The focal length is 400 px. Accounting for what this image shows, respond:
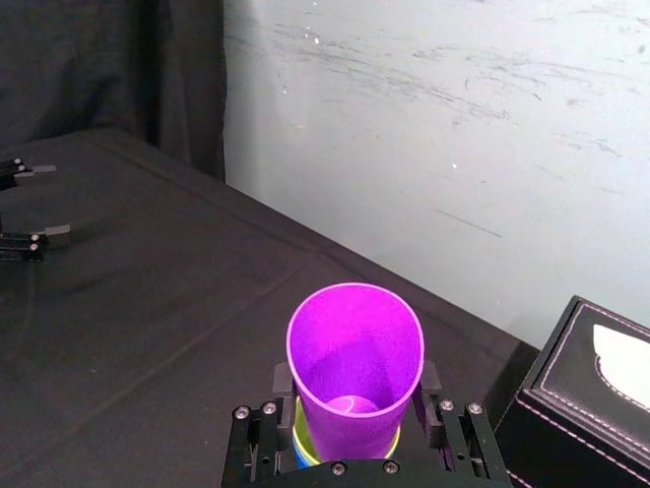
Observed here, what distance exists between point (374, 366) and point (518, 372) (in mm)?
248

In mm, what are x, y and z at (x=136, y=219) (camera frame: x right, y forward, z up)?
(-264, 547, 43)

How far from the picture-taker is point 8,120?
69.3 cm

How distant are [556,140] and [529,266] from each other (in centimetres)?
20.2

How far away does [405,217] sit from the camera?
76.4 centimetres

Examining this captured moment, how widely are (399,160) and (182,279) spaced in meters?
0.441

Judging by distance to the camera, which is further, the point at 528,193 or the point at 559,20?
the point at 528,193

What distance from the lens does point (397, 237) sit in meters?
0.800

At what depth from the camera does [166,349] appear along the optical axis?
378 mm

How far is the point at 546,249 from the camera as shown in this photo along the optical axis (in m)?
0.610

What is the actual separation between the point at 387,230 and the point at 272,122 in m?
0.359

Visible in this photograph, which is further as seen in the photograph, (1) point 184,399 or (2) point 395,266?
(2) point 395,266

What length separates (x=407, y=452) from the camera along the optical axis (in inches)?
12.32

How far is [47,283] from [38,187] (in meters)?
0.240

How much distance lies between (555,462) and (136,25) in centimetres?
87.1

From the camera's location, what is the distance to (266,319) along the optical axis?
0.416 m

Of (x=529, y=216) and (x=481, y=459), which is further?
(x=529, y=216)

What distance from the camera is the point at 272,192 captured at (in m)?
1.007

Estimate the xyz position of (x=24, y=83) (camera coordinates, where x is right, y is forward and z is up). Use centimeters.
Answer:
(-51.8, 67.6, 28.4)

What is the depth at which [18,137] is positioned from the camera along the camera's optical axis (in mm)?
711

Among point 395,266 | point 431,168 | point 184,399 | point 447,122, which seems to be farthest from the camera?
point 395,266

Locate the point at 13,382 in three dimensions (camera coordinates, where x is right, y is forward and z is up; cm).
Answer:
(-26.9, 33.9, -11.3)

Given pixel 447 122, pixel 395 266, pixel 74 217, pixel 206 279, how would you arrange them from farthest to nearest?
pixel 395 266
pixel 447 122
pixel 74 217
pixel 206 279
